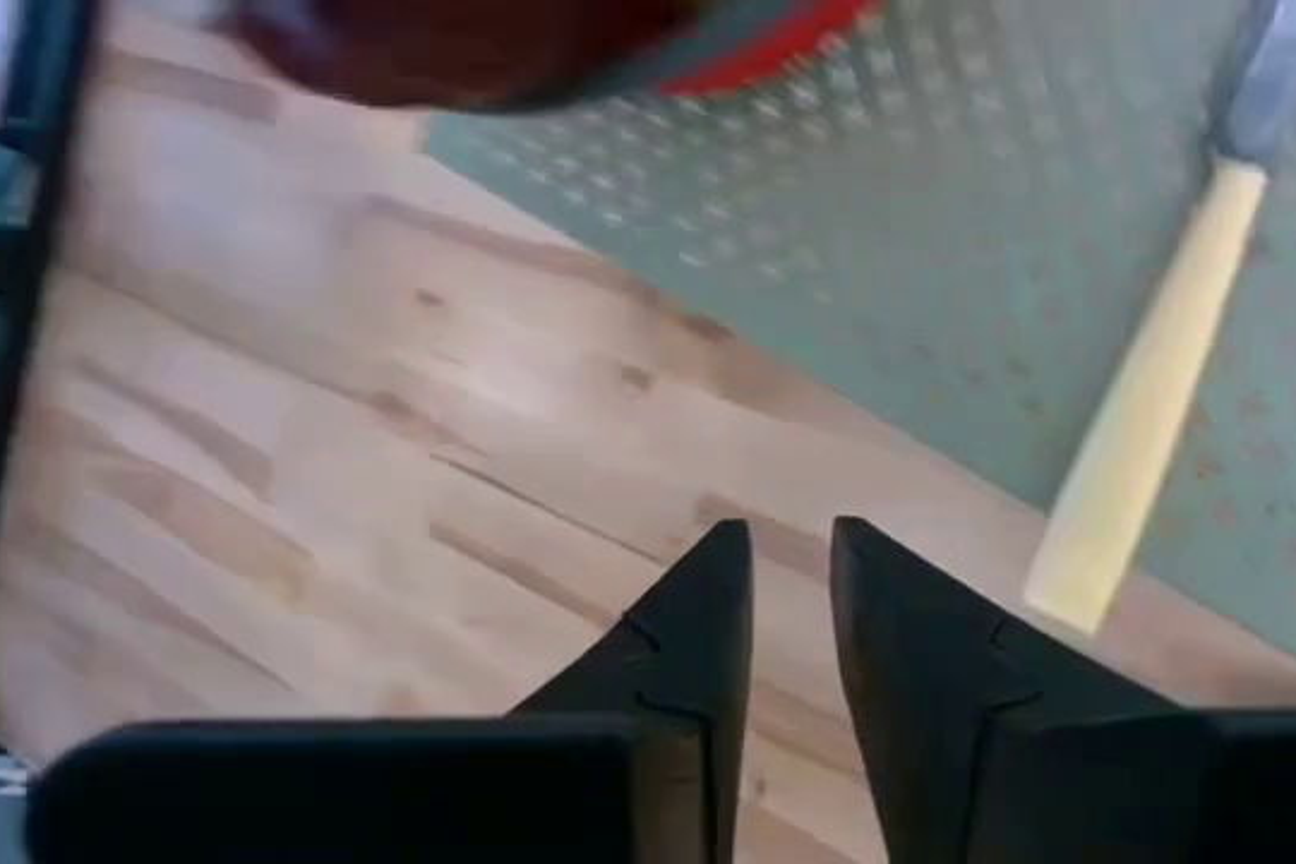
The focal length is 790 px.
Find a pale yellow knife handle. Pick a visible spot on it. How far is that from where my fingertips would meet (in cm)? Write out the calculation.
Where the fingertips would meet: pixel (806, 562), depth ≈ 10.9 cm
Pale yellow knife handle: pixel (1112, 483), depth ≈ 18.5 cm
Ahead = object depth − fingertip depth = 18.5 − 10.9 = 7.6 cm
Right of the fingertips ≈ 8.0 cm
Down from the fingertips ≈ -0.6 cm
Straight-line distance = √(ahead² + right² + down²) = √(7.6² + 8.0² + (-0.6)²) = 11.1 cm
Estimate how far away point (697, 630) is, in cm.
7.3
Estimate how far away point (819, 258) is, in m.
0.22
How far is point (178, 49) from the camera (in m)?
0.53
